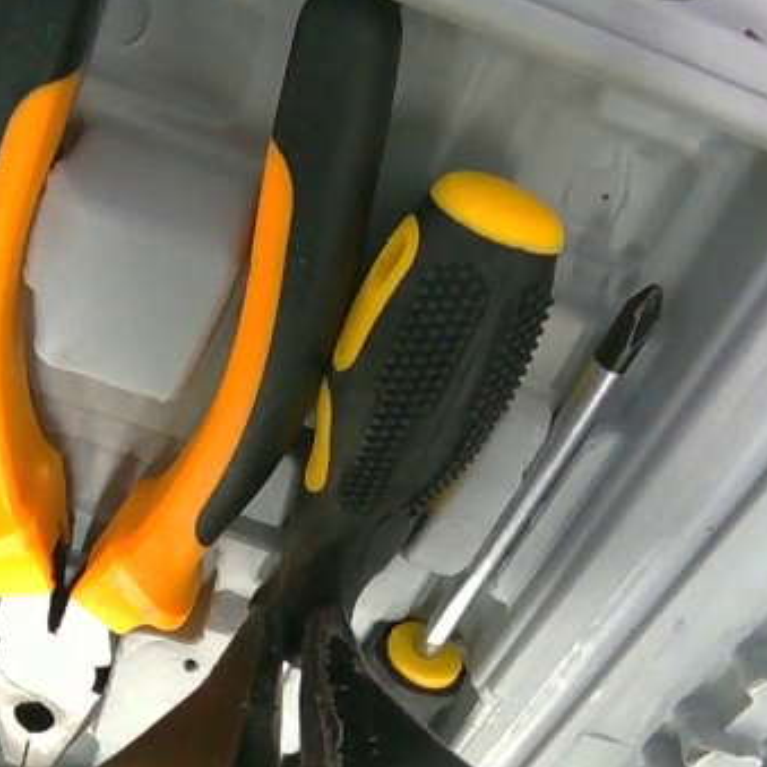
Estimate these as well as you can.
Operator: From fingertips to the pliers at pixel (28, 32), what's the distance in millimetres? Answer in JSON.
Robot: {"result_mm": 93}
